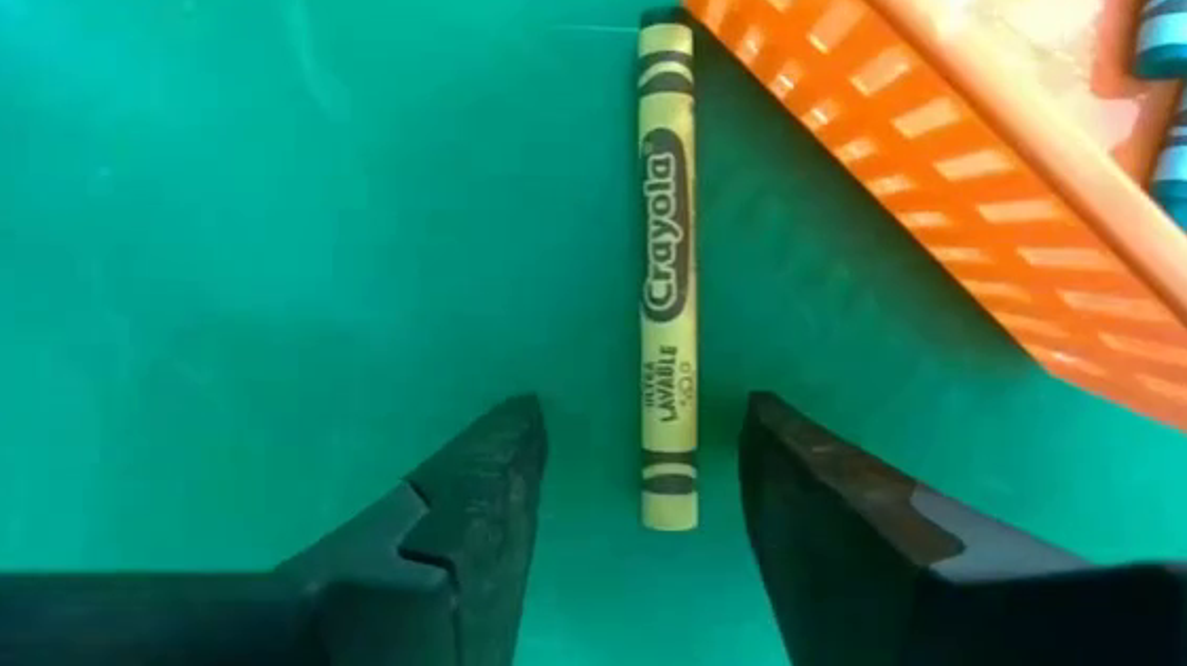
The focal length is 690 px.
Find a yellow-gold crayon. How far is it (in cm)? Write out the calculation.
Location: (663, 37)
Edge pixels: (665, 11), (670, 529)
Size in the image = √((670 - 665)² + (529 - 11)²) = 518 px
True size ≈ 8.0 cm
Depth = focal length × true size / size in the image = 690 × 8.0 / 518 = 10.7 cm
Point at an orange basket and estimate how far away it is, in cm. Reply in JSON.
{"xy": [1128, 305], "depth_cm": 6.7}
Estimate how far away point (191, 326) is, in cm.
10.8
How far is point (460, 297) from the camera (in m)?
0.109
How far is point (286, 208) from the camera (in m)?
0.109
